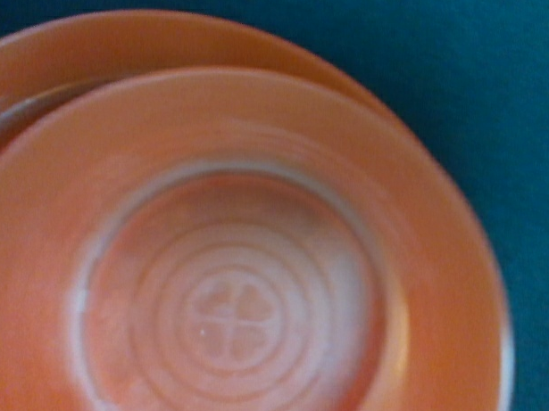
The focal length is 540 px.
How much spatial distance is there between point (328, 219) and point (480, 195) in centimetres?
4.4

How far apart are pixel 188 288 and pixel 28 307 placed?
46mm

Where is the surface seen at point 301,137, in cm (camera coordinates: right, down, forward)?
(0.7, -1.8, 14.7)

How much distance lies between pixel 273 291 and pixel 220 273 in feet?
0.05

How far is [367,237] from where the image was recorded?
0.500ft

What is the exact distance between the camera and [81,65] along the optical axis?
0.491 ft

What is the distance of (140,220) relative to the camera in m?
0.16

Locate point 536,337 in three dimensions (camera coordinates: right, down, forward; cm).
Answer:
(7.4, 3.8, 15.5)

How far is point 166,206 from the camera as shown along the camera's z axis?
15.7 cm

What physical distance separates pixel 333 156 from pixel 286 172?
0.01 m

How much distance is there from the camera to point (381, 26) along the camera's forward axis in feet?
0.52

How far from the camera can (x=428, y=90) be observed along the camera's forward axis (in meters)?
0.16

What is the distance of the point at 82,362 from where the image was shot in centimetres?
15.7

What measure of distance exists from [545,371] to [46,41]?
0.16m

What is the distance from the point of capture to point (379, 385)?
152 millimetres

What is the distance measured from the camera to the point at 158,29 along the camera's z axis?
142 millimetres

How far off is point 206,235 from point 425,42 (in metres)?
0.08

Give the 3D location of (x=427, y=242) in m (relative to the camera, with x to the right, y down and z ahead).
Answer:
(0.041, 0.010, 0.146)
